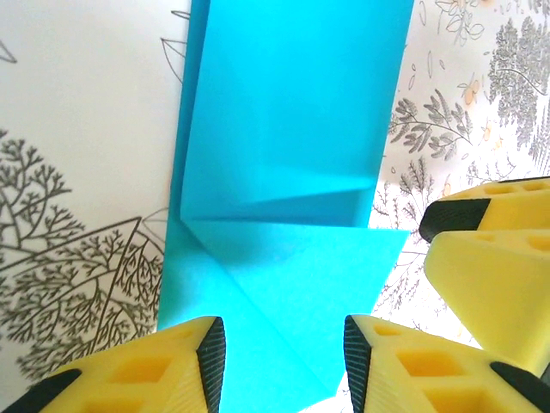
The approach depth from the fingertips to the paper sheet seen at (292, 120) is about 4.8 cm.
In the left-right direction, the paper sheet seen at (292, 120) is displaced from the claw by 0.3 cm to the right.
